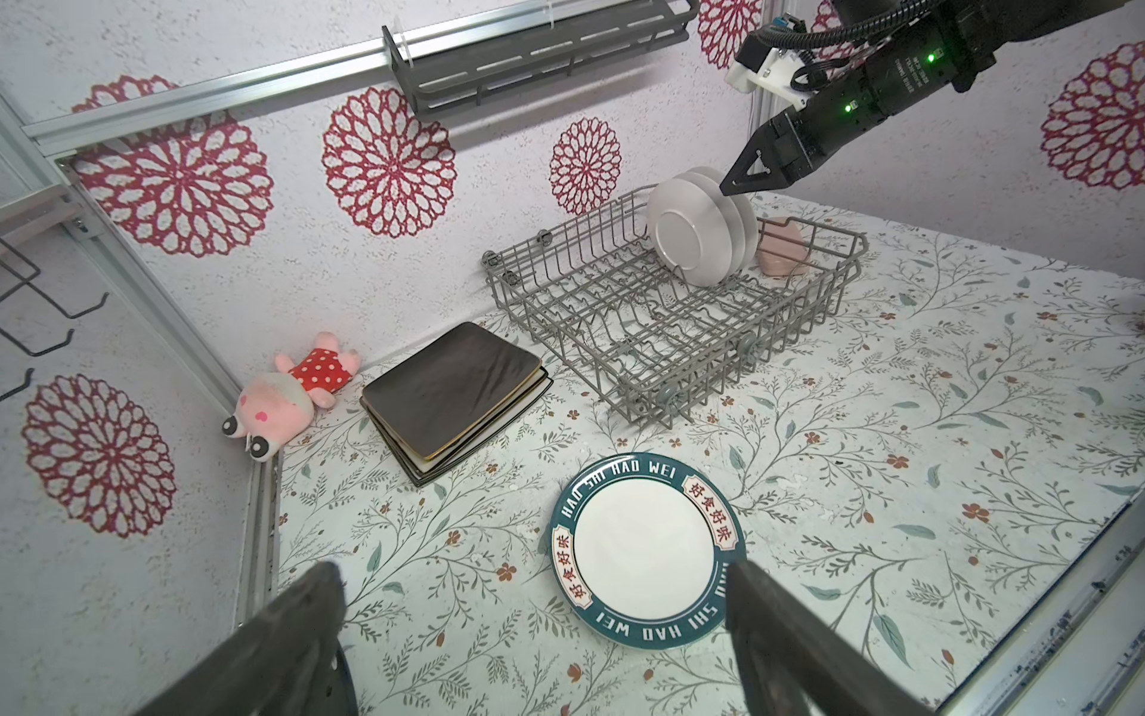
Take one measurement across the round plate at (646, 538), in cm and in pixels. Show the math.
Actual span ≈ 17.5 cm
Edge pixels: (612, 639), (675, 461)
Span in pixels = √((675 − 612)² + (639 − 461)²) = 189 px
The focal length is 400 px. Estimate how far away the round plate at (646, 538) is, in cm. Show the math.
Distance = focal length × actual span / span in pixels = 400 × 17.5 / 189 = 37.0 cm
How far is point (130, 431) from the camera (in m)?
0.454
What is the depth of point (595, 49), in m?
0.613
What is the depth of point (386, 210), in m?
0.675
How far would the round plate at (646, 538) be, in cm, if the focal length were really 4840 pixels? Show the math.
Distance = focal length × actual span / span in pixels = 4840 × 17.5 / 189 = 448.1 cm
